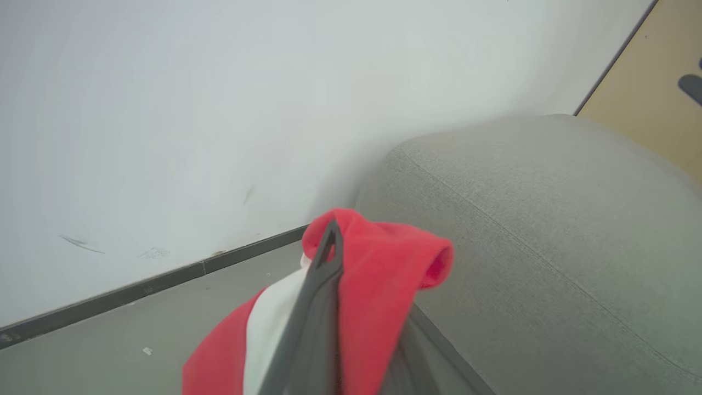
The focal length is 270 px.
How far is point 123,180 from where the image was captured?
0.366 metres

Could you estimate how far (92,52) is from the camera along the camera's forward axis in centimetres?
26.7

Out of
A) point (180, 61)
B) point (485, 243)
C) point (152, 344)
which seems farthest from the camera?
point (152, 344)

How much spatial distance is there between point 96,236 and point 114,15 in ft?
1.040

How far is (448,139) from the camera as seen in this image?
0.517m

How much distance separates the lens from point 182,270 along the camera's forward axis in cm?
53.4

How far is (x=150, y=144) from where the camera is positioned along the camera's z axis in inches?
14.11

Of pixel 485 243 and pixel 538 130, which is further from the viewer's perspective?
pixel 538 130

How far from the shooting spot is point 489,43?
63.7 centimetres

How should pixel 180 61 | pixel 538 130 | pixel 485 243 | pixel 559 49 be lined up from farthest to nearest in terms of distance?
1. pixel 559 49
2. pixel 538 130
3. pixel 485 243
4. pixel 180 61

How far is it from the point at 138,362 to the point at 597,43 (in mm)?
1733

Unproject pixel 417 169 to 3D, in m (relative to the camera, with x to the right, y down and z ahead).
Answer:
(0.117, -0.034, 0.462)

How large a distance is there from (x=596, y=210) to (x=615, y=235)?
0.154 feet

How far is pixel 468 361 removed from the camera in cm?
43.1

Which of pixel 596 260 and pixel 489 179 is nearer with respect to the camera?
pixel 596 260

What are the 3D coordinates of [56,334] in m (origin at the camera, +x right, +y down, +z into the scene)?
(-0.498, 0.247, 0.422)

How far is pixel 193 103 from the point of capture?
35.9 centimetres

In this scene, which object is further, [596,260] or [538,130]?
[538,130]

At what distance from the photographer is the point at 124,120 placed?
0.323m

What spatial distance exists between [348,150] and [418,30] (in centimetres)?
27.0

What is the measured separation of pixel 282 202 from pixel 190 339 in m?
0.301

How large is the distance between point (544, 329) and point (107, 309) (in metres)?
0.707

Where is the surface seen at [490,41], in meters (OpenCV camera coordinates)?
(0.339, -0.358, 0.633)
